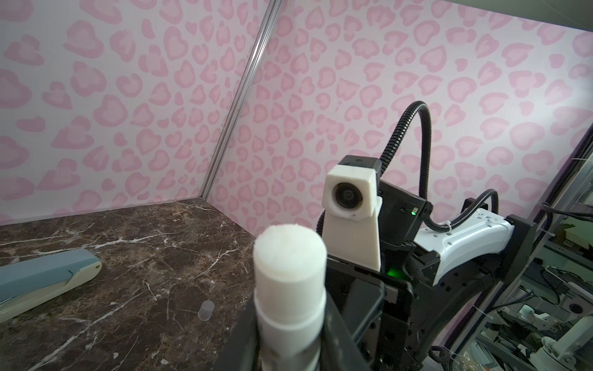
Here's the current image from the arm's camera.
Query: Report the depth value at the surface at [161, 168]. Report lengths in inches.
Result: Close to 27.4 in.
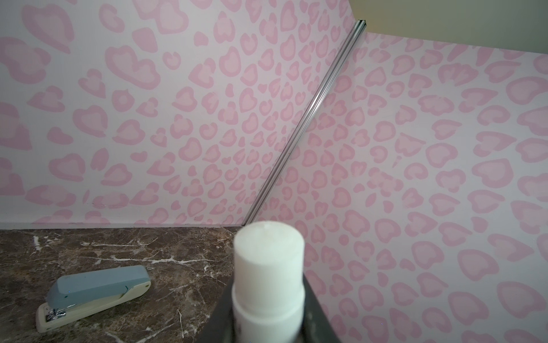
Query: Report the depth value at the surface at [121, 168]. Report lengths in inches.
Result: Close to 19.1 in.
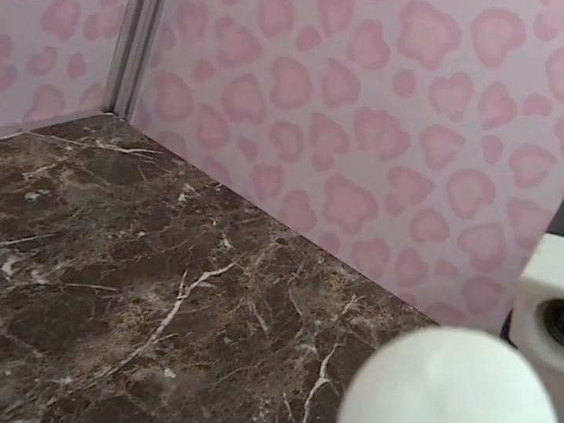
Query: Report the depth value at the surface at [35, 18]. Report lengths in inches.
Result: Close to 28.1 in.
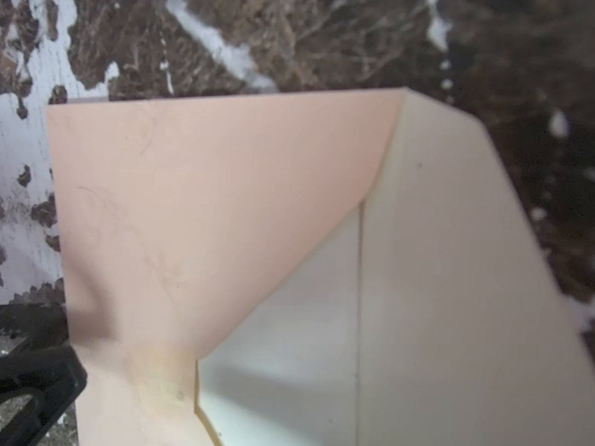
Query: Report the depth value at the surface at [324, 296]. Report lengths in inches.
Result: Close to 3.7 in.
